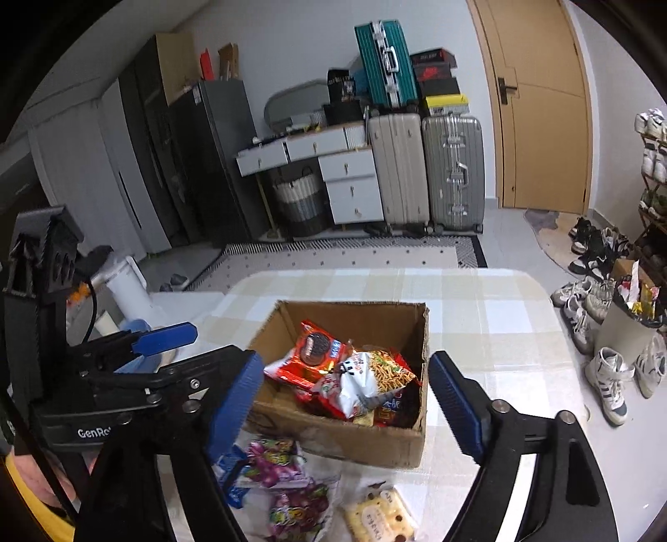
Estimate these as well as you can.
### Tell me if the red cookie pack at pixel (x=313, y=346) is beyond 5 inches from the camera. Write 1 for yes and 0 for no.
1

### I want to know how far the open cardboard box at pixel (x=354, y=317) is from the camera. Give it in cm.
33.6

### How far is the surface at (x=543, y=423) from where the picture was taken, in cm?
6.3

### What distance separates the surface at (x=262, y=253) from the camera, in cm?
198.5

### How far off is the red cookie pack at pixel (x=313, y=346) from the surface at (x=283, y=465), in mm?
147

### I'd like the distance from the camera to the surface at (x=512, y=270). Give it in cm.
47.5

